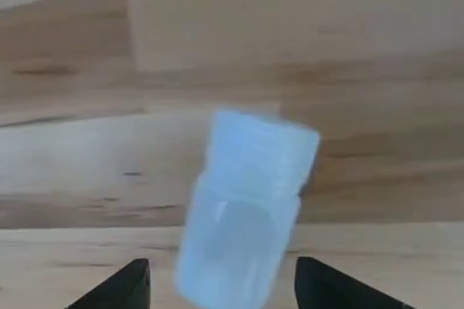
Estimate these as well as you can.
lateral correction for the white bottle located at 243,215	0.5 centimeters right
